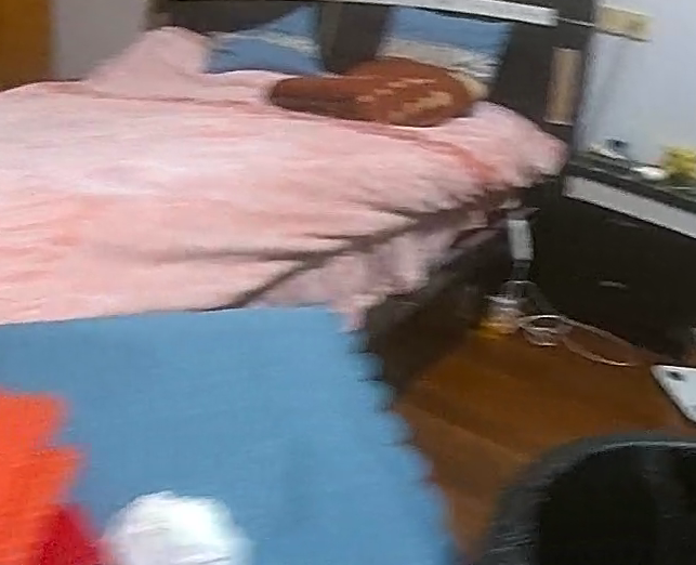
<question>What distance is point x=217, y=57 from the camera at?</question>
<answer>Somewhere near 2318 mm.</answer>
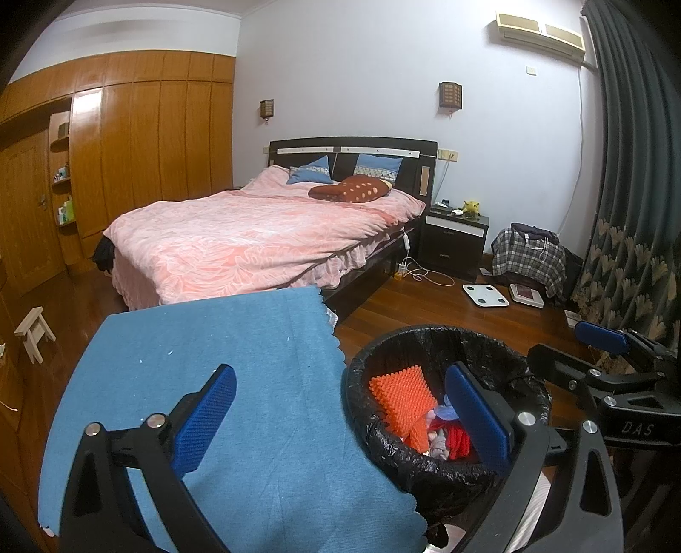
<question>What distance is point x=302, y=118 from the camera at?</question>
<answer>Somewhere near 2388 mm.</answer>
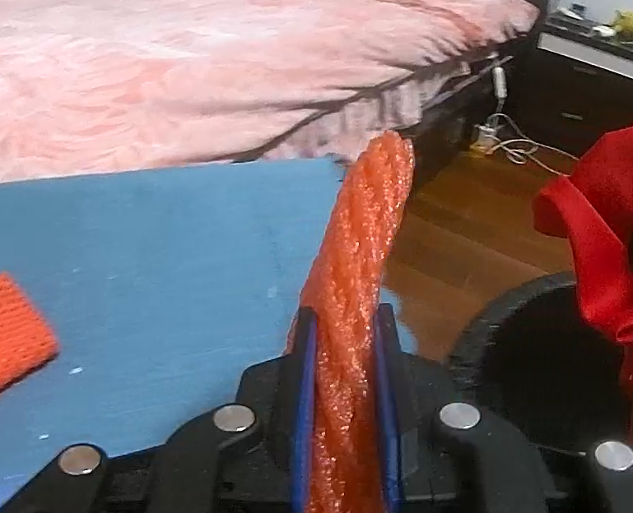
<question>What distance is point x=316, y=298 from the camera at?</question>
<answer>Somewhere near 117 mm.</answer>
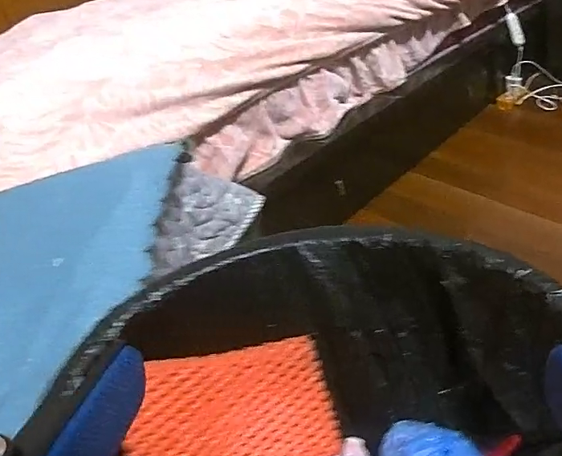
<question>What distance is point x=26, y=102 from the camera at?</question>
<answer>Somewhere near 790 mm.</answer>
